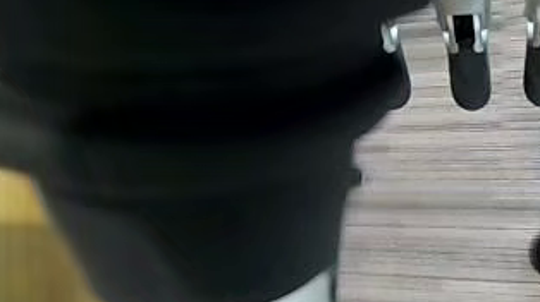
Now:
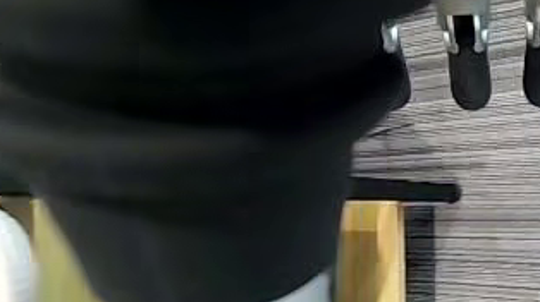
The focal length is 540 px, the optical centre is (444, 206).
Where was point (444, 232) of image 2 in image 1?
[350, 219]
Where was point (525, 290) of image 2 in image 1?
[428, 279]
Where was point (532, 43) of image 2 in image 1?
on the gripper
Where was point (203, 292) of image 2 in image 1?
on the gripper
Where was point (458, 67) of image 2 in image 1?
on the gripper
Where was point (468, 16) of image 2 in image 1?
on the gripper
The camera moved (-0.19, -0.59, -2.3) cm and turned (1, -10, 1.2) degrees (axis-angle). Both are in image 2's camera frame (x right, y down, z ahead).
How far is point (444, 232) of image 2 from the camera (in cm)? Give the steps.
In image 1: (350, 219)
Lens distortion: small
With the camera's turn undone = (350, 219) rotated by (-1, 10, -1.2) degrees = (446, 229)
Disparity in y = 229 − 232 = -3 px, too small to triangulate
Estimated depth ≈ 70.1 cm
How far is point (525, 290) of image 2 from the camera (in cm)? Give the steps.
In image 1: (428, 279)
Lens distortion: small
With the camera's turn undone = (428, 279) rotated by (-1, 10, -1.2) degrees = (525, 289)
Disparity in y = 289 − 290 = -1 px, too small to triangulate
Estimated depth ≈ 64.8 cm
